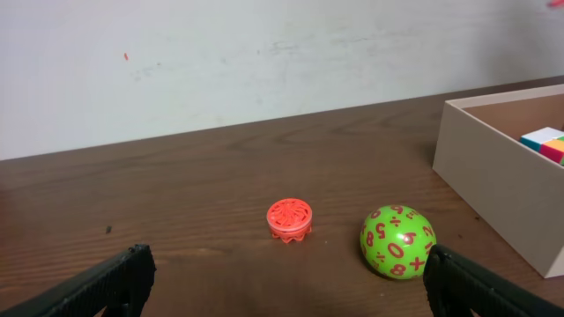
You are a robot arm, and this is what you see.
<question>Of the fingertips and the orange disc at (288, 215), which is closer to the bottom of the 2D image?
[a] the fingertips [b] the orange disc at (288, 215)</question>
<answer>a</answer>
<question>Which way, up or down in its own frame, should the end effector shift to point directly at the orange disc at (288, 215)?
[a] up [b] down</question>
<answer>b</answer>
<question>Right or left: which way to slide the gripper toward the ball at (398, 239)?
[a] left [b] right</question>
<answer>b</answer>
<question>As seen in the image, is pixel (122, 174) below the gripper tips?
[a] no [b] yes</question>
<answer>a</answer>
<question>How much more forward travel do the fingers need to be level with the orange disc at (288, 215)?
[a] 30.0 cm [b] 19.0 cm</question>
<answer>b</answer>
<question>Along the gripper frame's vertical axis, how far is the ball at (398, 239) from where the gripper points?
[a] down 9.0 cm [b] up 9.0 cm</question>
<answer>a</answer>
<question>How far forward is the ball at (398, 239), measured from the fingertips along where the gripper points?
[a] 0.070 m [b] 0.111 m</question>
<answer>b</answer>
